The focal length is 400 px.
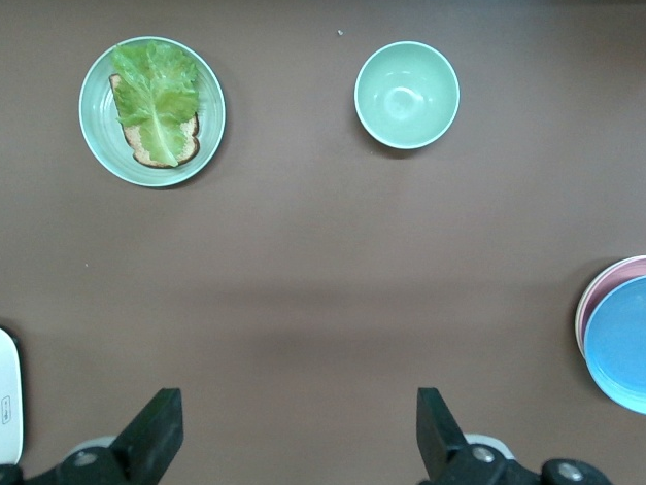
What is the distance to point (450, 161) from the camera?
56.5cm

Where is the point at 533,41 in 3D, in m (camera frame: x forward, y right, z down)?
(0.550, 0.292, -0.279)

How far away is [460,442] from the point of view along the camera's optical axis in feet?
0.371

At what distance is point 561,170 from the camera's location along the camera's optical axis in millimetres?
565

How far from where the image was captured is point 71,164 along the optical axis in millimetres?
571

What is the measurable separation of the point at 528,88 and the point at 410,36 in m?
0.180

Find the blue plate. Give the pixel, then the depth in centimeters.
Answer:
[626,345], 57.0 centimeters

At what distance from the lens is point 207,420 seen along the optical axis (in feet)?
1.974

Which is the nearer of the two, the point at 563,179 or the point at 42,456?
the point at 563,179

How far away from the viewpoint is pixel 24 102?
0.564 m

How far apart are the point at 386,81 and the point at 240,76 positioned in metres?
0.203

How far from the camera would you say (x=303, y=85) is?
21.98 inches

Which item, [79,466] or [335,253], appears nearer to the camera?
[79,466]

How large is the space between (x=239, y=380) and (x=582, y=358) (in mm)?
515

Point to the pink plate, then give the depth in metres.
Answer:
[601, 288], 0.561 metres

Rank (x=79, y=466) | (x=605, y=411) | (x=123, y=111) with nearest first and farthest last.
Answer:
(x=79, y=466)
(x=123, y=111)
(x=605, y=411)

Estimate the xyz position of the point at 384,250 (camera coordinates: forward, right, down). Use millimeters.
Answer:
(577, 89, 12)

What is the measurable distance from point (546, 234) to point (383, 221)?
9.35 inches

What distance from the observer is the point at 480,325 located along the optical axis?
586 millimetres
